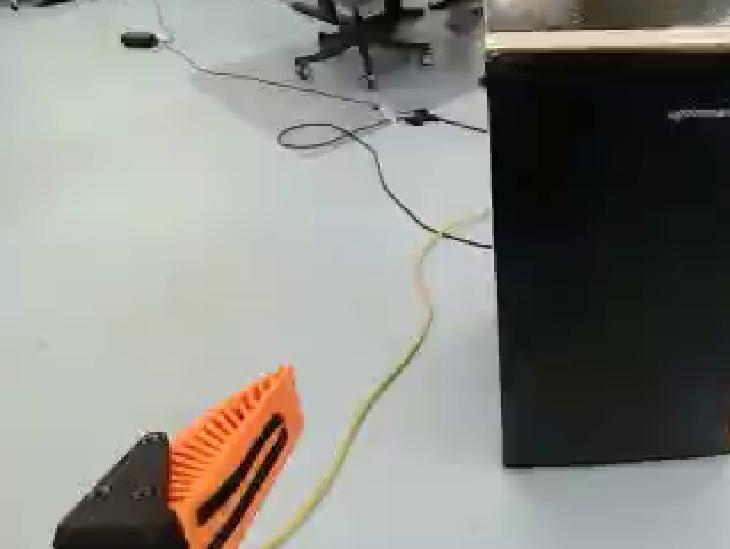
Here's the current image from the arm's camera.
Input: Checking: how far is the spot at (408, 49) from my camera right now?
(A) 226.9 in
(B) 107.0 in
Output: (B)
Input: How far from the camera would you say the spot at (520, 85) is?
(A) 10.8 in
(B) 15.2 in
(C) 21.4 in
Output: (C)
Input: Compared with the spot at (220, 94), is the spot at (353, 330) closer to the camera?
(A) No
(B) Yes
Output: (B)
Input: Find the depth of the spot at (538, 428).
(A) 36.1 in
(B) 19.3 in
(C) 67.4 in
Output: (A)
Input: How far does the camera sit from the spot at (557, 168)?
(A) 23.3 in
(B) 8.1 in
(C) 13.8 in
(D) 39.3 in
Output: (A)
